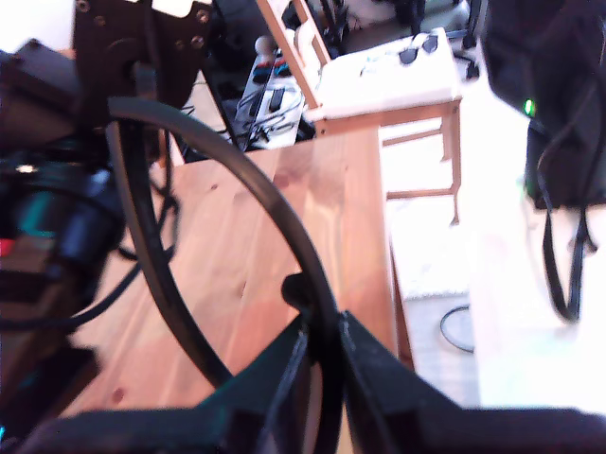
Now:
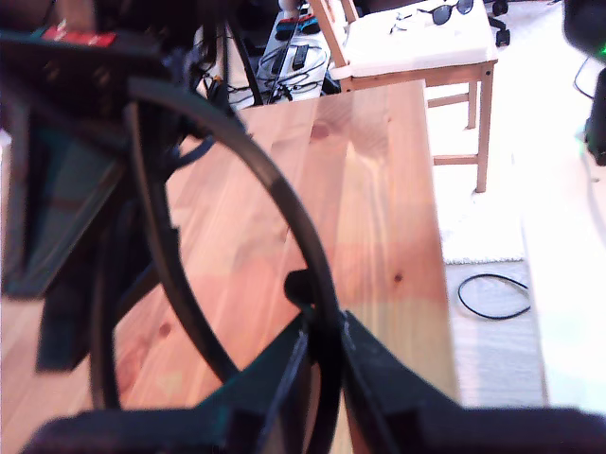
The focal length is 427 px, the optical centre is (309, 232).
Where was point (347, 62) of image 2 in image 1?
[319, 105]
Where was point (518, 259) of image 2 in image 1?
hidden
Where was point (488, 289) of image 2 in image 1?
[469, 322]
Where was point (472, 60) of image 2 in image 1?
[438, 99]
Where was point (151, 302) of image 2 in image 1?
[107, 365]
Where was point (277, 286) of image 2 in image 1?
[232, 344]
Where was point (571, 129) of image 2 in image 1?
[512, 175]
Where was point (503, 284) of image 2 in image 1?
hidden
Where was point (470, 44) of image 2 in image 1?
[435, 84]
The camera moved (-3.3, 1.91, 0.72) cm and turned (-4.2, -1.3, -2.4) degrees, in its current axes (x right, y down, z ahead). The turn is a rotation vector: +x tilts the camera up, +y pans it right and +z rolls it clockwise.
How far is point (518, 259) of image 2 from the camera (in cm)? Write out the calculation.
In image 1: hidden, so can't triangulate
Estimated depth: about 122.6 cm
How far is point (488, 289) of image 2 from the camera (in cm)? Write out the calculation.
In image 1: (469, 322)
Lens distortion: small
With the camera's turn undone = (469, 322) rotated by (4.2, 1.3, 2.4) degrees = (475, 297)
Disparity in x = 475 - 488 = -13 px
Pixels from centre = 475 - 309 = 166 px
Depth = (focal length * move right - pixels from centre * move ahead) / disparity = (427 * (-3.3) - 166 * 0.72) / (-13) = (-1409.1 - 119.52) / (-13) = -1528.62 / (-13) = 117.6 cm
